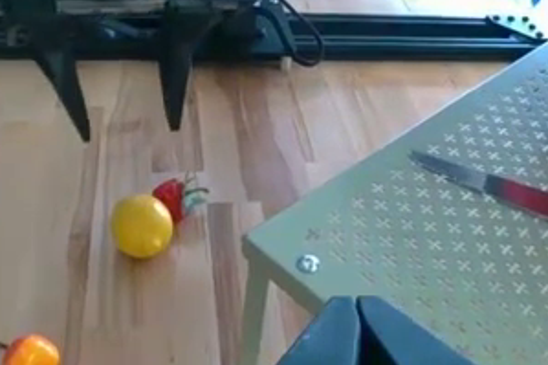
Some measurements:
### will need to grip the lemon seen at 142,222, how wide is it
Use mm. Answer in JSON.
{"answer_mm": 42}

